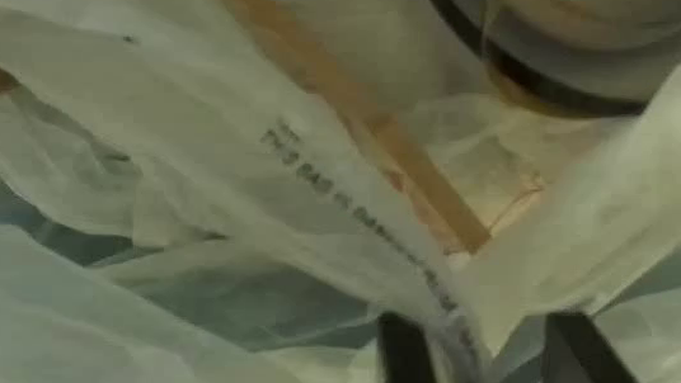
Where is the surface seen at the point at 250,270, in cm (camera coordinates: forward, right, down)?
(23.8, -2.3, 2.1)

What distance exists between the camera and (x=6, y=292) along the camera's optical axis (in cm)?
22.4

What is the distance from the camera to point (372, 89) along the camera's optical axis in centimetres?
24.3

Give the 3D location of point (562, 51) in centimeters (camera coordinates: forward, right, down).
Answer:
(19.7, 4.6, -2.9)

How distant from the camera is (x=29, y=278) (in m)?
0.225

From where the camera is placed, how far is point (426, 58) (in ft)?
0.770

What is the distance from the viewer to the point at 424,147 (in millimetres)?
227

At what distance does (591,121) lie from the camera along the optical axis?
0.660ft

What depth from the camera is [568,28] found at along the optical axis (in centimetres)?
19.7

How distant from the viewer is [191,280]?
0.785 ft

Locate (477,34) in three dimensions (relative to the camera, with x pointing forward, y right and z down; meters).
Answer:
(0.196, 0.028, -0.032)

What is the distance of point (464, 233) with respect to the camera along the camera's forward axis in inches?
8.80

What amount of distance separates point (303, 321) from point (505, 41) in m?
0.088
